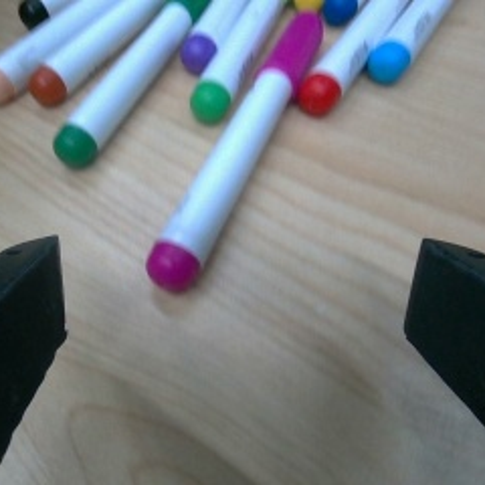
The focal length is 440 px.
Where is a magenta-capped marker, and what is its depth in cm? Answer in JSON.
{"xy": [292, 55], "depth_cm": 16.8}
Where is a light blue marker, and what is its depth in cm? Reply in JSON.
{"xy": [393, 55], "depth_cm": 16.6}
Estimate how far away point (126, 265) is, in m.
0.137
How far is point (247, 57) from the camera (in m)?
0.173
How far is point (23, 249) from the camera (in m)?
0.084
